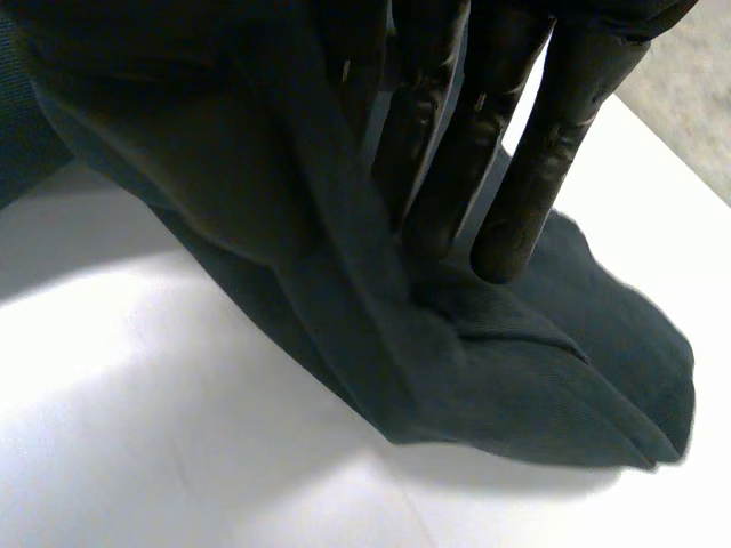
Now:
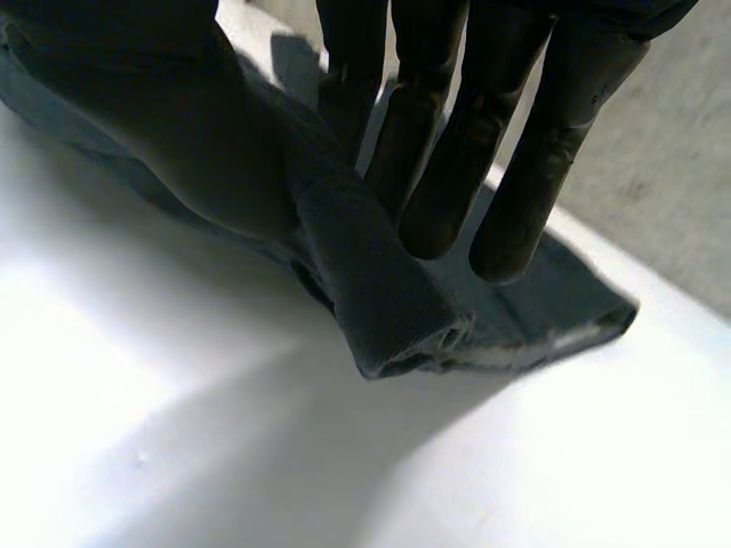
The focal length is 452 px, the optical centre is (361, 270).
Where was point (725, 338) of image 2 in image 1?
out of view
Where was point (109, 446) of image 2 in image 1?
out of view
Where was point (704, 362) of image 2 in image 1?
out of view
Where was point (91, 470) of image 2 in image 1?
out of view
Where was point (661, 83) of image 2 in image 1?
out of view
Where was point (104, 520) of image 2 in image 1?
out of view
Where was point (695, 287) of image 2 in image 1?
out of view
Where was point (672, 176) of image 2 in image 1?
out of view
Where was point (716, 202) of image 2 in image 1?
out of view
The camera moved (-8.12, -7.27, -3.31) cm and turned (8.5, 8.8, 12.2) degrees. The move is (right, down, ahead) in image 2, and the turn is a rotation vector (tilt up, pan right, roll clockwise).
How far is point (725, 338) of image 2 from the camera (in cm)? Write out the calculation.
Match in image 1: out of view, so can't triangulate
Depth by eye ≈ 51.2 cm
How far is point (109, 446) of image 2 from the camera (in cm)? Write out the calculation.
Match in image 1: out of view, so can't triangulate
Depth by eye ≈ 16.1 cm
